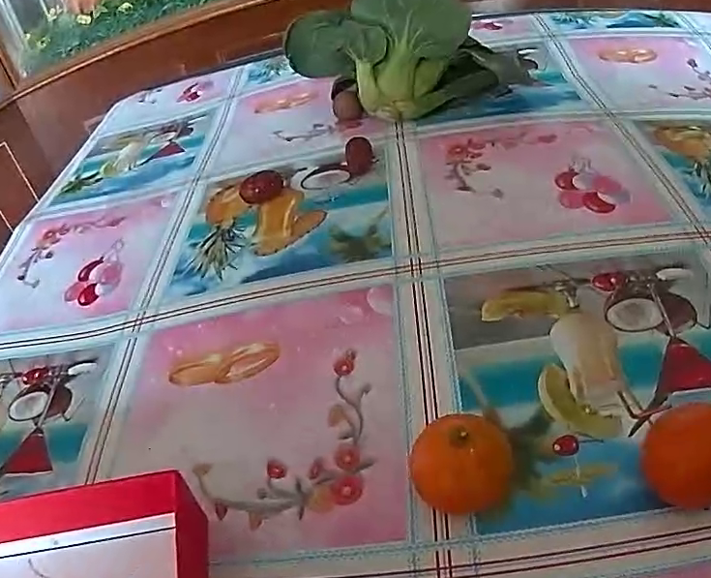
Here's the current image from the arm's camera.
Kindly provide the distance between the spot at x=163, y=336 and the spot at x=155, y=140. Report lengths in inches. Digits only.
10.6

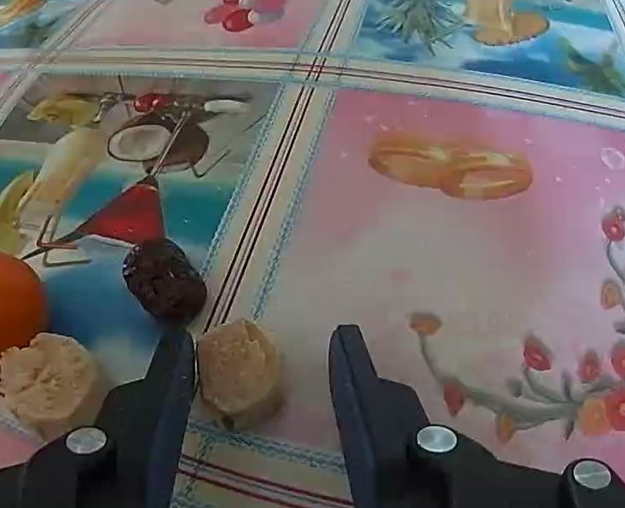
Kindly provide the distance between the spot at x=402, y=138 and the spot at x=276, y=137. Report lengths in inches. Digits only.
1.7

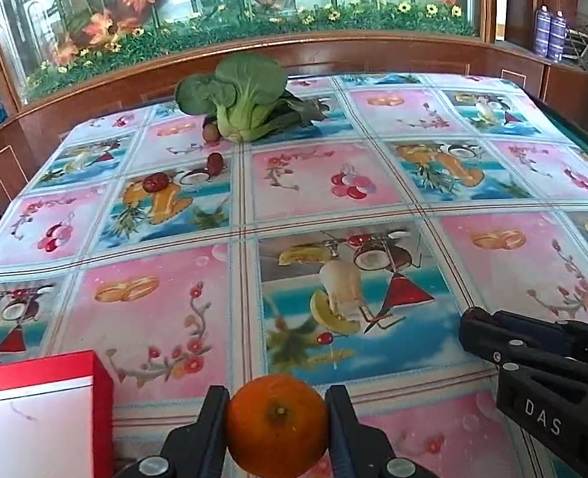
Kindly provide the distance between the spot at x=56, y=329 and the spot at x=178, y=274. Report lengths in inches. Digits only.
4.0

